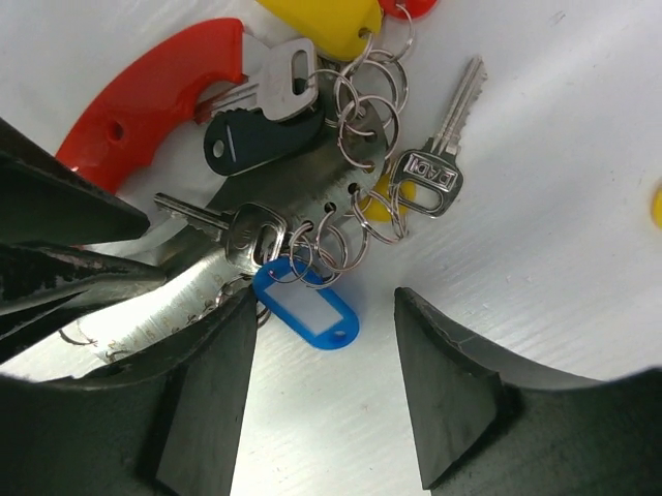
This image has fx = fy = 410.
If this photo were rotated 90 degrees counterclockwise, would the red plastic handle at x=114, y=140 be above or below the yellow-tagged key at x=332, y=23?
Below.
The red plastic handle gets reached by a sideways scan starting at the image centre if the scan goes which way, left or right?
Left.
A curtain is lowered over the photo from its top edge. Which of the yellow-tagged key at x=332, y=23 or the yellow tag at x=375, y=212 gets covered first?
The yellow-tagged key.
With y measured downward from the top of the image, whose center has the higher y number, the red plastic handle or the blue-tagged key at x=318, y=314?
The blue-tagged key.
